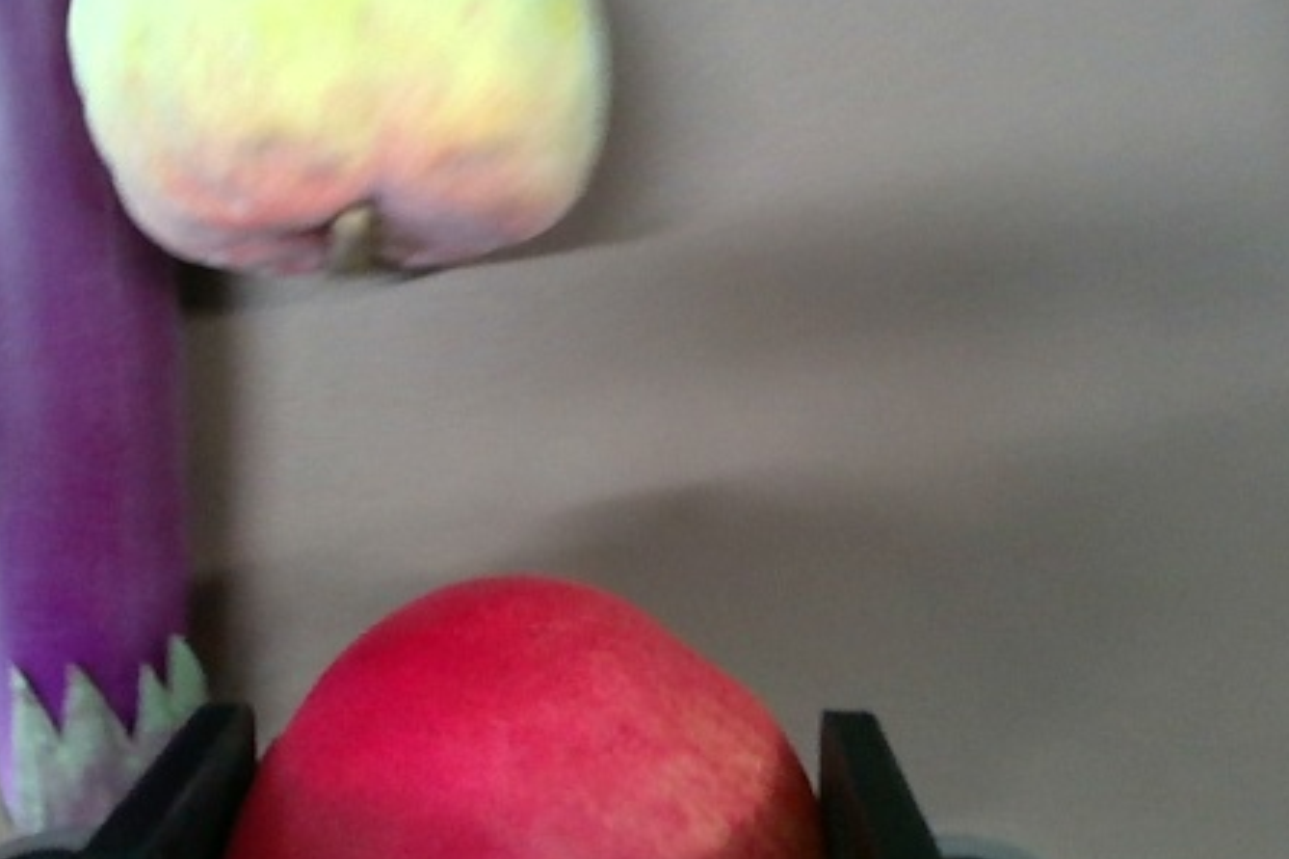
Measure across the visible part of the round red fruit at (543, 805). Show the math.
True size: about 6.9 cm
Edge pixels: (247, 805), (819, 805)
Apparent size = 819 - 247 = 572 px
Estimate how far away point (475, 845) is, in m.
0.114
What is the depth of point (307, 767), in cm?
12.8
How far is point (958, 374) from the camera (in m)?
0.221
